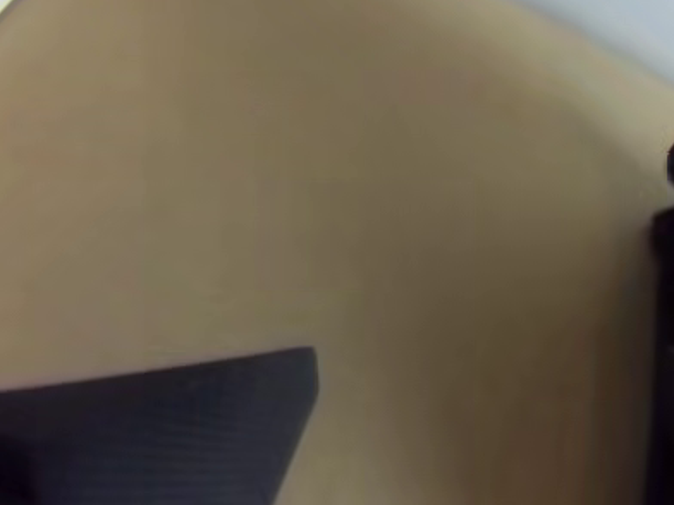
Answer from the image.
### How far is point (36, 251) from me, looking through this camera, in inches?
10.9 inches.

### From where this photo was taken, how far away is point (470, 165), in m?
0.378 metres.

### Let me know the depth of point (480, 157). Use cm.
38.6 centimetres.

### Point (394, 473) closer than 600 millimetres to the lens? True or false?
True.

